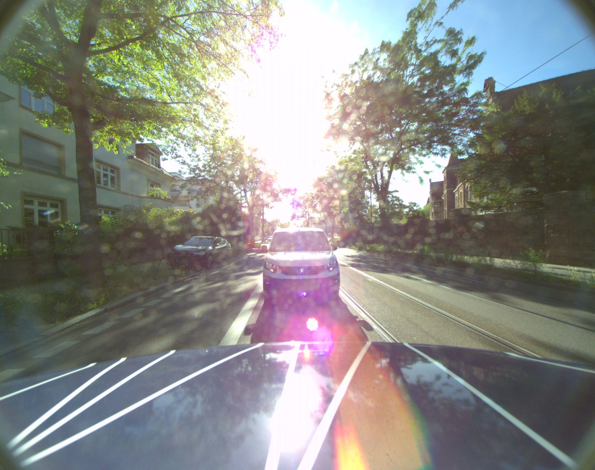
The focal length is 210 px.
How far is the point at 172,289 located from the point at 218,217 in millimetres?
22455

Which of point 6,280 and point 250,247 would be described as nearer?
point 6,280

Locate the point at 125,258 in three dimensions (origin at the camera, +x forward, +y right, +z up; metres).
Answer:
(10.35, -8.56, -1.03)

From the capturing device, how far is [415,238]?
17282 millimetres

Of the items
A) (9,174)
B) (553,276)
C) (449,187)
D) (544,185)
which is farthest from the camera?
(449,187)

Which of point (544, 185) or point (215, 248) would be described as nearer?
point (215, 248)

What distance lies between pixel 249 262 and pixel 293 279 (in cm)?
965

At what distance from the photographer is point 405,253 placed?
13.0m

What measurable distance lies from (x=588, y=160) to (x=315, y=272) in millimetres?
16275

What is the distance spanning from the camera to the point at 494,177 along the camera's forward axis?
1467 centimetres

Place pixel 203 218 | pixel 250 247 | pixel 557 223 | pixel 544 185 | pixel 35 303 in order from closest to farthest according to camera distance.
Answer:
1. pixel 35 303
2. pixel 557 223
3. pixel 544 185
4. pixel 250 247
5. pixel 203 218

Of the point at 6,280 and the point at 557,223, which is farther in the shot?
the point at 557,223

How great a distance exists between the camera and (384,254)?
1513cm

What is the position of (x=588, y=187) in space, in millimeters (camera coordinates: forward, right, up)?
(10605, 14718, 2532)

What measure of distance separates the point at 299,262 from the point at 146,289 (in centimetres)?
504

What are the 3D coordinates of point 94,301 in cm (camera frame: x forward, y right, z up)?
(499, -487, -152)

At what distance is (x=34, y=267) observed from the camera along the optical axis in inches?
266

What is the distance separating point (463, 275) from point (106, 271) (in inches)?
487

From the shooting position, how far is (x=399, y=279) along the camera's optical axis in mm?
7898

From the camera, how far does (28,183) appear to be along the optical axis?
1071 cm

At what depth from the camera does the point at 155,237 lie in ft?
43.6

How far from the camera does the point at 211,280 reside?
8.34 metres

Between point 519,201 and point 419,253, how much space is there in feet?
44.1
